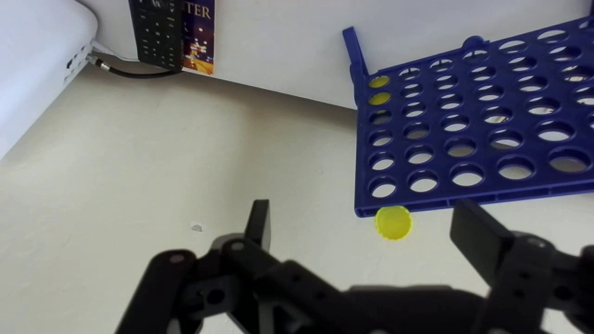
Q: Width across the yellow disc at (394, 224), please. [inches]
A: 1.2 in.
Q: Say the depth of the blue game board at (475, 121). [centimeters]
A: 30.7 cm.
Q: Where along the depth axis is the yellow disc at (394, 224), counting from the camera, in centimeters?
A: 29.0 cm.
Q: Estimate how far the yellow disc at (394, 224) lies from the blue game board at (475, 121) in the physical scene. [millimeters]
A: 120 mm.
